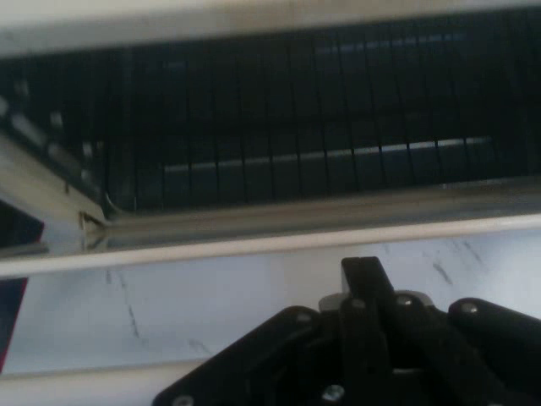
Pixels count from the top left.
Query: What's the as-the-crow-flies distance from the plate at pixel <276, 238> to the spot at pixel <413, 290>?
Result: Not found
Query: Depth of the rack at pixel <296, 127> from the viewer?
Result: 485mm
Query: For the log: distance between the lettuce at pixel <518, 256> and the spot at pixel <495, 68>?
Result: No lettuce in this image
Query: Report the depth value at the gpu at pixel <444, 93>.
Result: Not in frame
